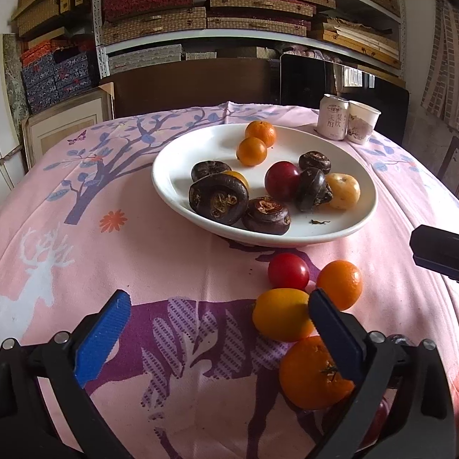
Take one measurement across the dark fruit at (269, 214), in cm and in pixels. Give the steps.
Actual size ≈ 3.7 cm
Opposite edges: (245, 211), (290, 218)
Apparent size = √((290 - 245)² + (218 - 211)²) = 46 px
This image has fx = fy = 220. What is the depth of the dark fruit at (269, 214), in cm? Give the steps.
Distance = focal length · actual size / apparent size = 220 · 3.7 / 46 = 17.7 cm
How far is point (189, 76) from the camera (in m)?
0.878
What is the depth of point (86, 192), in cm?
25.2
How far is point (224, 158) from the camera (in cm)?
28.6
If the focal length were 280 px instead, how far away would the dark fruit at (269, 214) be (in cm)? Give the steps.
Distance = focal length · actual size / apparent size = 280 · 3.7 / 46 = 22.5 cm
